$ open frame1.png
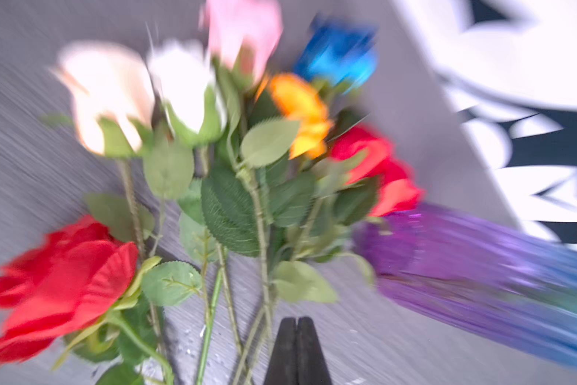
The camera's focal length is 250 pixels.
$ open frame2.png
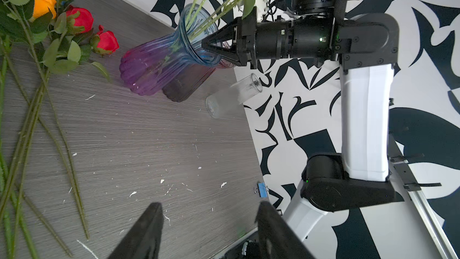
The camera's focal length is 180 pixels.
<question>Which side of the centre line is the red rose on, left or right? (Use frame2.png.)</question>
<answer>left</answer>
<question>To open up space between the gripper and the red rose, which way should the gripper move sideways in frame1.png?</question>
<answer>right</answer>
